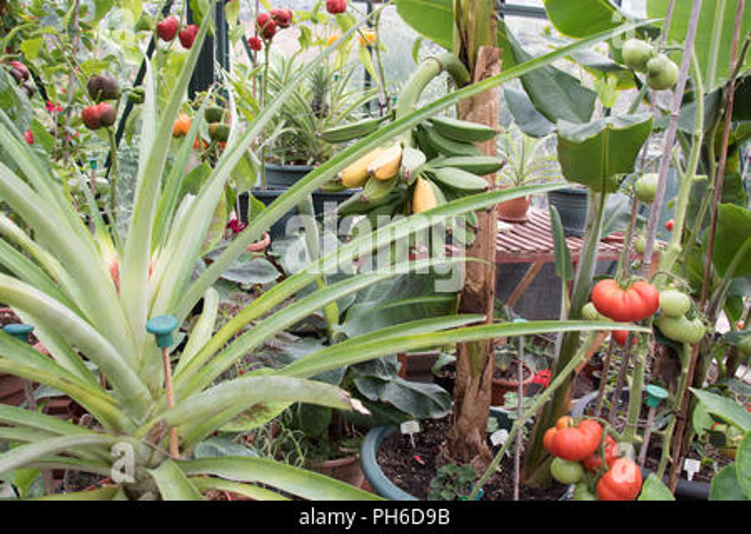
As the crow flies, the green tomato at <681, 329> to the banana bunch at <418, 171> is 466 mm.
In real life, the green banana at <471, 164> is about 121 mm long.
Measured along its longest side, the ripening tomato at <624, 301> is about 92 mm.
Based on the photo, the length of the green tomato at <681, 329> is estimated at 74 mm.
